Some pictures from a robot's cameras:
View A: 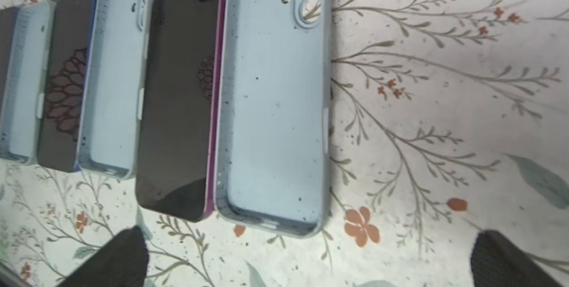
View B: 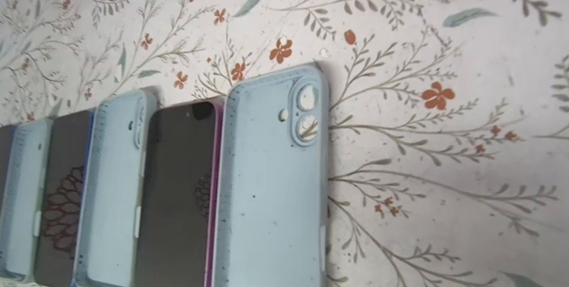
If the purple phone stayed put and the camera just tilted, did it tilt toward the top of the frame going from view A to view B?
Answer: Yes
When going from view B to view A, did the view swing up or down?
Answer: Down
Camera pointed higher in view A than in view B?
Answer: No
